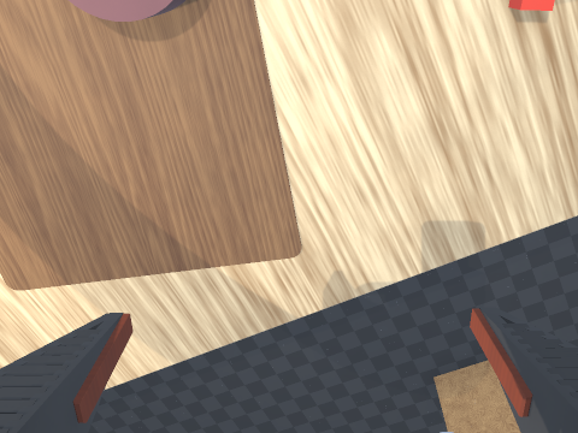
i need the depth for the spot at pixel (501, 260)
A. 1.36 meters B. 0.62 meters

A.

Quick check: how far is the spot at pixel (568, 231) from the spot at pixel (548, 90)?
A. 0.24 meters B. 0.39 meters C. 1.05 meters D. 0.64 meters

C.

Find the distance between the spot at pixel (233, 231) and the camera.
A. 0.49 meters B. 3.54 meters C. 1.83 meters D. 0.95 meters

A.

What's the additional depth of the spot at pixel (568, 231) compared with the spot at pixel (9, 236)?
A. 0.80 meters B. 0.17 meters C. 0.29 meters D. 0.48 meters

A.

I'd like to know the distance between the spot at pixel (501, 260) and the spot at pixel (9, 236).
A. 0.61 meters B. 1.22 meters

B.

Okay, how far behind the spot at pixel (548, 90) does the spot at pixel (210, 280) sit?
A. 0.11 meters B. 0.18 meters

A.

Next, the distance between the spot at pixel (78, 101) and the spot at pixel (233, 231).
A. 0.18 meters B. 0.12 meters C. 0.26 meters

A.

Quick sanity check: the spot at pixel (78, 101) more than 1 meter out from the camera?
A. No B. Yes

A.

